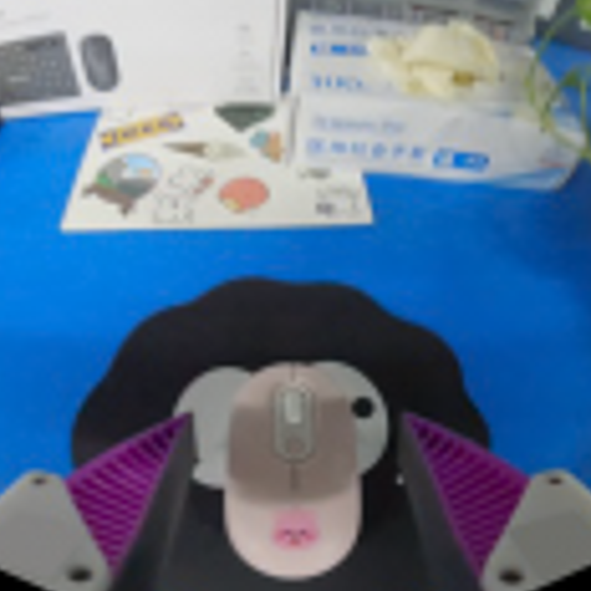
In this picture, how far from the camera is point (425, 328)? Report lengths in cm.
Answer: 24.8 cm
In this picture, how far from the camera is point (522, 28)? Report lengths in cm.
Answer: 33.3 cm
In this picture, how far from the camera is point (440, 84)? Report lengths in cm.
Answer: 25.3 cm
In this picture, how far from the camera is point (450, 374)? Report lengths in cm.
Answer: 23.5 cm
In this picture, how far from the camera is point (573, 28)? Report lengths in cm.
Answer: 45.8 cm
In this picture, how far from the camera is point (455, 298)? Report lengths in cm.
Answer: 26.3 cm
